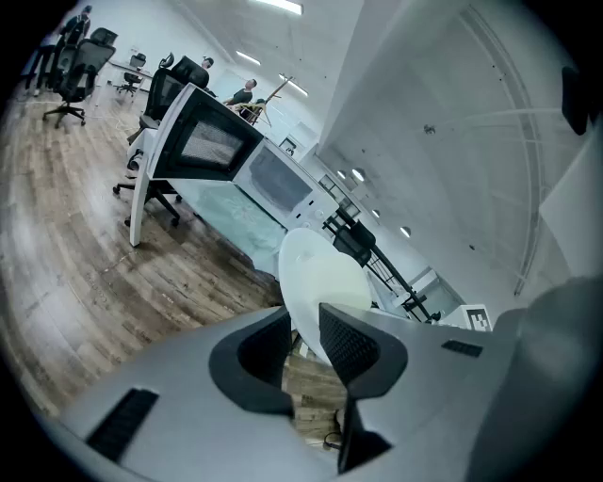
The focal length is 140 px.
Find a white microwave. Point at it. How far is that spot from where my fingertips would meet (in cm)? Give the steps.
Where the fingertips would meet: pixel (313, 304), depth ≈ 11.0 cm
White microwave: pixel (270, 178), depth ≈ 56.1 cm
Forward = object depth - fingertip depth = 56.1 - 11.0 = 45.1 cm
Right of the fingertips ≈ -14.3 cm
Down from the fingertips ≈ -30.6 cm
Total distance = √(forward² + right² + down²) = √(45.1² + (-14.3)² + (-30.6)²) = 56.3 cm
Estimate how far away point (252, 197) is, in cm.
59.4
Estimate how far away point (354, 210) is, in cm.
631.5
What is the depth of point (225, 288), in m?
0.977
